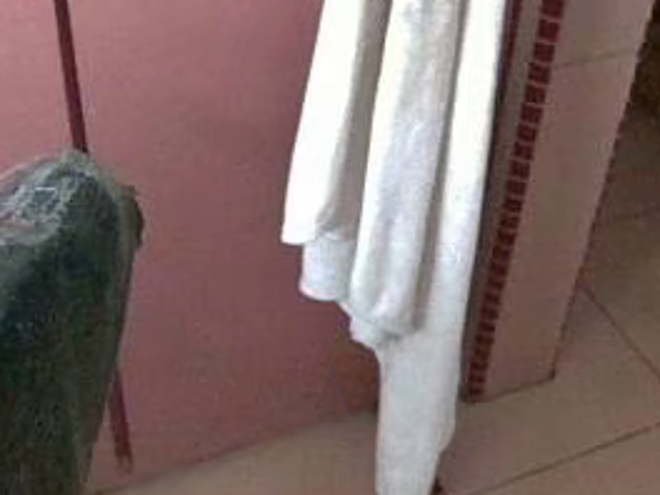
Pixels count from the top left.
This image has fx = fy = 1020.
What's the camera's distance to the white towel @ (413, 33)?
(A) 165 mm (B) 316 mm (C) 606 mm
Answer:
C
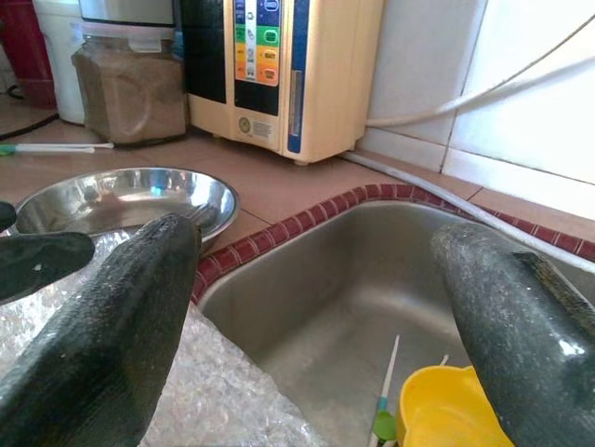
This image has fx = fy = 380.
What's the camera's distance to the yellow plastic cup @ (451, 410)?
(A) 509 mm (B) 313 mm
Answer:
B
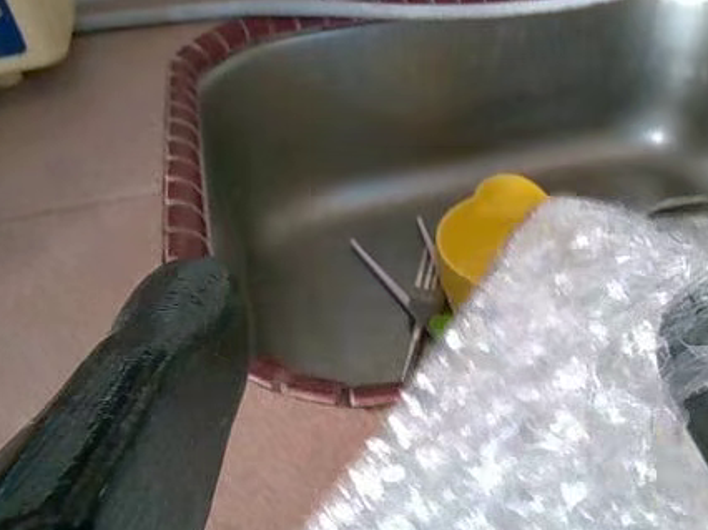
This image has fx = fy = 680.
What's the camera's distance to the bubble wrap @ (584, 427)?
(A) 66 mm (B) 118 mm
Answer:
B
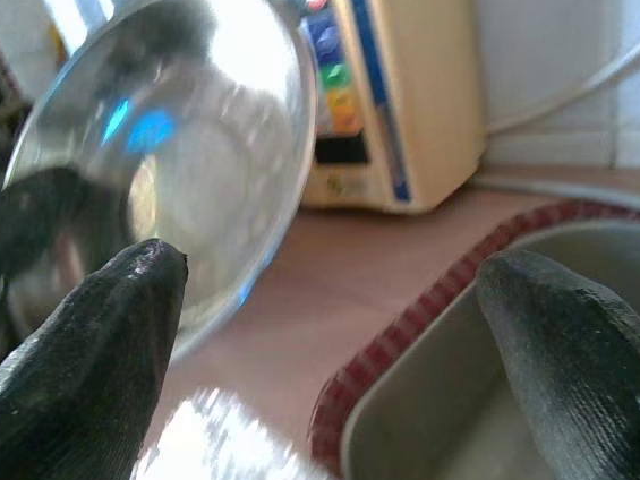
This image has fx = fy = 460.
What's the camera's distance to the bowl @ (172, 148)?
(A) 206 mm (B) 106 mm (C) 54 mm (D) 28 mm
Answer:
A
